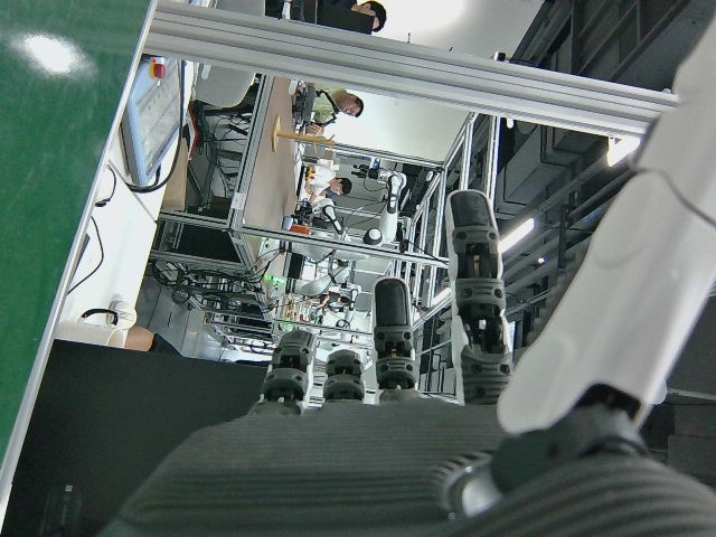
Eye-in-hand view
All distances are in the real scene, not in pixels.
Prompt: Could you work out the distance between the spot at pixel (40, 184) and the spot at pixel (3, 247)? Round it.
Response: 4 cm

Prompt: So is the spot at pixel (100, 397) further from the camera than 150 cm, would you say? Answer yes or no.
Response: no

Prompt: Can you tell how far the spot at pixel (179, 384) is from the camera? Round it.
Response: 66 cm

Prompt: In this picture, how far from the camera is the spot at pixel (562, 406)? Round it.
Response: 7 cm

